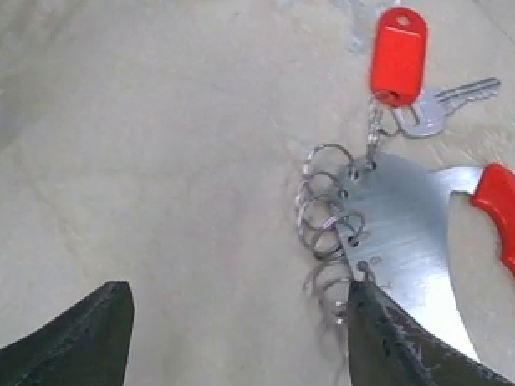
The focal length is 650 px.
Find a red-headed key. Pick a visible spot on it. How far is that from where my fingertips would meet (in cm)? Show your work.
Where the fingertips would meet: pixel (238, 299), depth ≈ 14.8 cm
Red-headed key: pixel (397, 67), depth ≈ 27.2 cm
Ahead = object depth - fingertip depth = 27.2 - 14.8 = 12.4 cm
Right of the fingertips ≈ 5.9 cm
Down from the fingertips ≈ -7.6 cm
Distance = √(ahead² + right² + down²) = √(12.4² + 5.9² + (-7.6)²) = 15.7 cm
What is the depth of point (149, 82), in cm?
25.5
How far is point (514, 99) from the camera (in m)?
0.280
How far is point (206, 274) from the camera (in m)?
0.232
